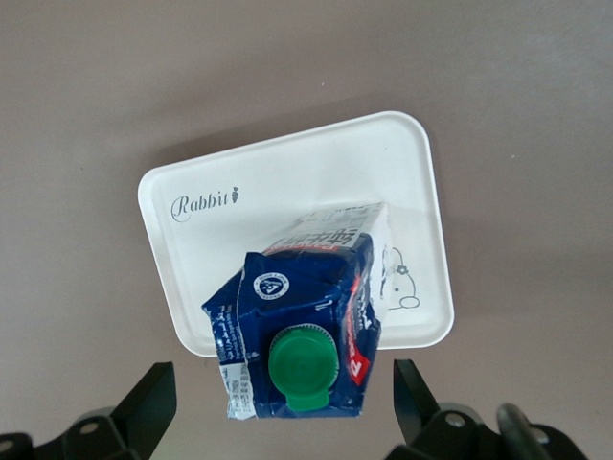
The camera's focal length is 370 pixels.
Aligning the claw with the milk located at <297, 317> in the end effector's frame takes 1 centimeter to the right and 2 centimeters up.
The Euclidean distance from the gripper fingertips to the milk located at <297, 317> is 2 centimeters.
